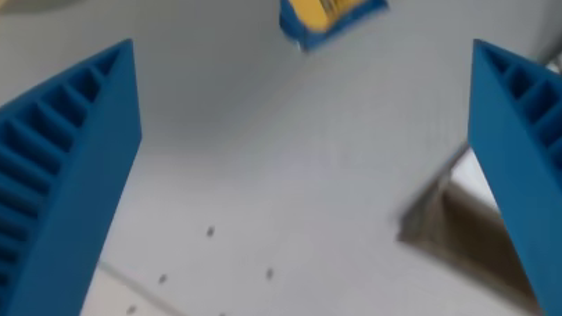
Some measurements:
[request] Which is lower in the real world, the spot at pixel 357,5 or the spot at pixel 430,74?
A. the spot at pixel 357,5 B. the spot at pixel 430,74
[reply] B. the spot at pixel 430,74
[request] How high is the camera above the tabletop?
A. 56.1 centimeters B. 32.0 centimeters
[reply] B. 32.0 centimeters
